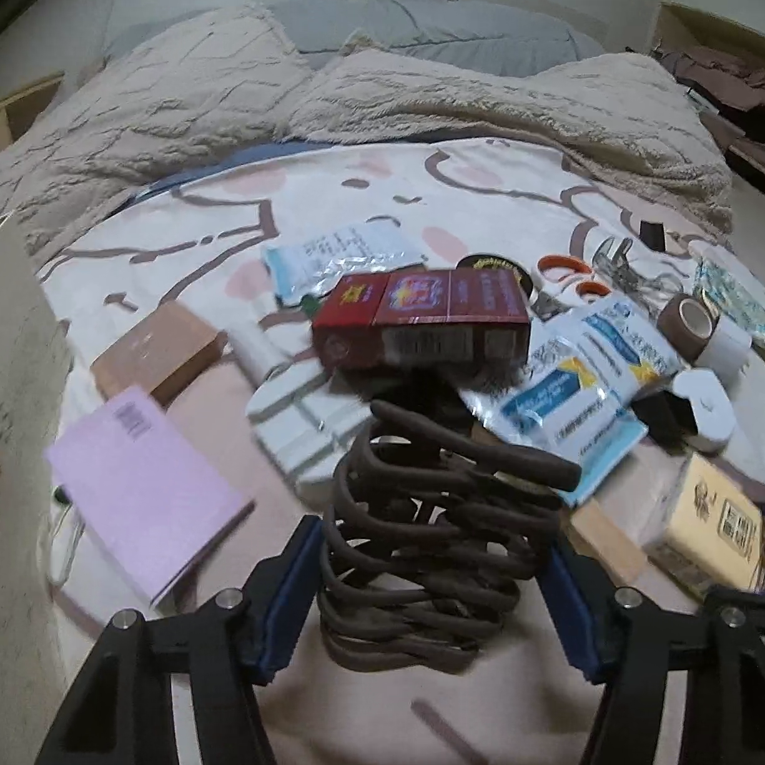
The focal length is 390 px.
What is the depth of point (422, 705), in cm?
11.2
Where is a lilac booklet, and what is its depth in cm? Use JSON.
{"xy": [155, 504], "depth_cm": 12.7}
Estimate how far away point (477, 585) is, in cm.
9.9
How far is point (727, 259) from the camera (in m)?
0.328
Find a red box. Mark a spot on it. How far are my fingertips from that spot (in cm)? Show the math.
Where the fingertips would meet: pixel (423, 525), depth: about 13.1 cm
Red box: pixel (405, 318), depth: about 14.8 cm
Forward = object depth - fingertip depth = 14.8 - 13.1 = 1.7 cm
Right of the fingertips: about -0.7 cm
Down from the fingertips: about -7.7 cm
Straight-line distance = sqrt(forward^2 + right^2 + down^2) = sqrt(1.7^2 + (-0.7)^2 + (-7.7)^2) = 7.9 cm
